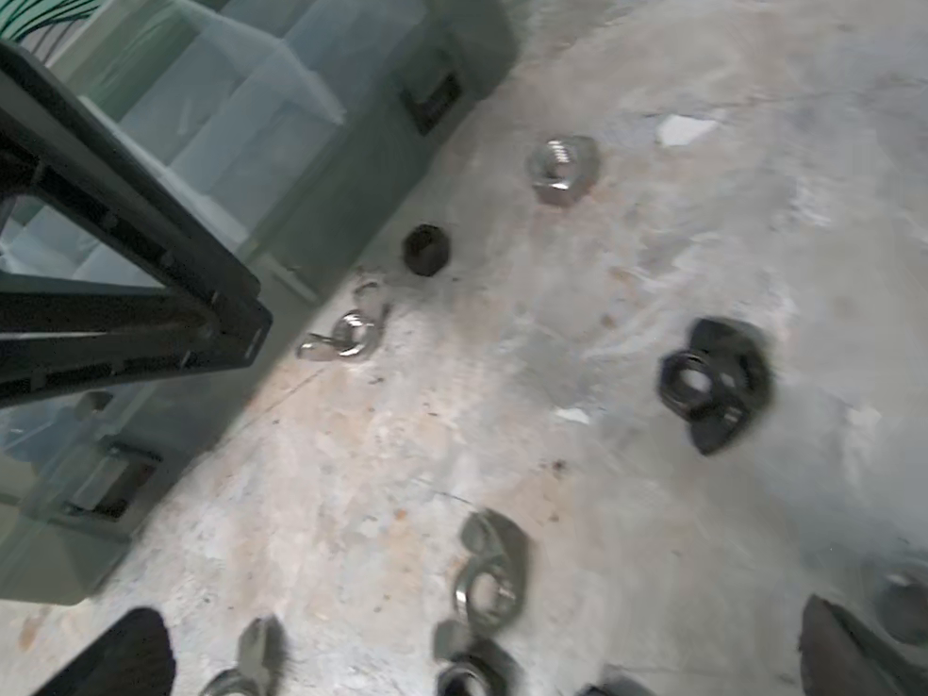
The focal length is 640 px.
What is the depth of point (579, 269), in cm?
23.4
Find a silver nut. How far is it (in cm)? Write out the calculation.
Location: (562, 164)
Opposite edges: (530, 176), (598, 167)
Size in pixels = √((598 − 530)² + (176 − 167)²) = 69 px
Physical size ≈ 2.6 cm
Depth = focal length × physical size ÷ size in pixels = 640 × 2.6 ÷ 69 = 24.1 cm
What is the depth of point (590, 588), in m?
0.181
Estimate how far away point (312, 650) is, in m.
0.206
